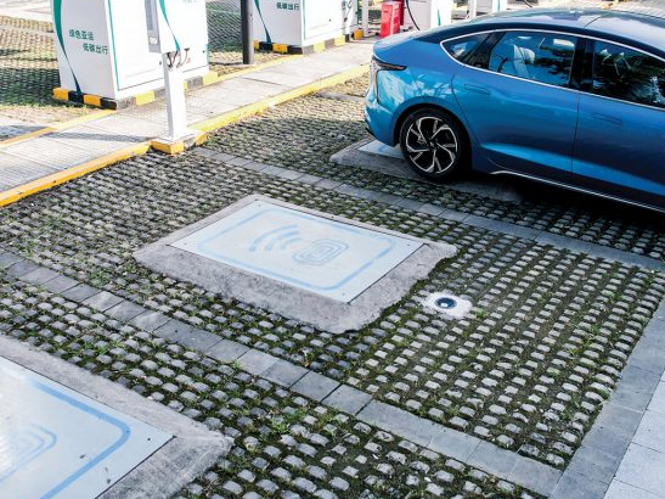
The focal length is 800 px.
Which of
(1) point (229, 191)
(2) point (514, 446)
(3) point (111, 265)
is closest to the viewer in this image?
(2) point (514, 446)

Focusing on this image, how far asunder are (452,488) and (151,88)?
7.45 metres

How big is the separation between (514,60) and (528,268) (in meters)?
1.98

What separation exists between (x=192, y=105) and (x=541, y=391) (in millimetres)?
6577

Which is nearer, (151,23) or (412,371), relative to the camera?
(412,371)

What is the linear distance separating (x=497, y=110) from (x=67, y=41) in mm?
5699

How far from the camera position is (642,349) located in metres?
5.19

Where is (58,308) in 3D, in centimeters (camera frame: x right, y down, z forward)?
(-188, 40, 556)

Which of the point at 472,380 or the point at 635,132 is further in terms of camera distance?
the point at 635,132

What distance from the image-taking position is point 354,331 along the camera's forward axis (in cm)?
530

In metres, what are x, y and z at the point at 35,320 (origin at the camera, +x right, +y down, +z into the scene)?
(-1.99, 0.47, 5.42)

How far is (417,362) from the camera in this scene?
4995 millimetres

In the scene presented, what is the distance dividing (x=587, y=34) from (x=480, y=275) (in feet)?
7.55

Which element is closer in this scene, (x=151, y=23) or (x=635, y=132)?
(x=635, y=132)

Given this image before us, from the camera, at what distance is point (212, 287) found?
5.79 metres

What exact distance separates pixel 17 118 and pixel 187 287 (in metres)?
4.97

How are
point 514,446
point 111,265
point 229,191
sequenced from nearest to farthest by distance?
point 514,446
point 111,265
point 229,191

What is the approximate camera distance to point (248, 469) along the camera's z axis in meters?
4.15

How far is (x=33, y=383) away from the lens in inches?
187

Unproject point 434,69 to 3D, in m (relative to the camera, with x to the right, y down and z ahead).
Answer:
(0.95, -1.66, 7.28)

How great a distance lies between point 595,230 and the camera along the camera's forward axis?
6797mm

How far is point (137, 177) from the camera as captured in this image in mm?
7821

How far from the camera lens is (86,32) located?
376 inches
